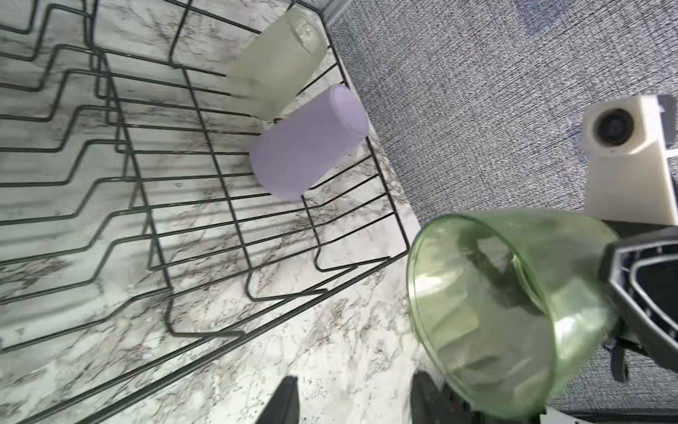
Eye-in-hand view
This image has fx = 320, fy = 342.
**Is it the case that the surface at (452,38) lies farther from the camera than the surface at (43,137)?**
Yes.

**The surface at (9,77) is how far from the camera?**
It's roughly 27.2cm from the lens.

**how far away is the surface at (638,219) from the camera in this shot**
Around 18.4cm.

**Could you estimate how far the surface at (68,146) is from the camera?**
I'd say 28.3cm.

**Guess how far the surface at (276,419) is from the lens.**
I'd estimate 7.4cm.

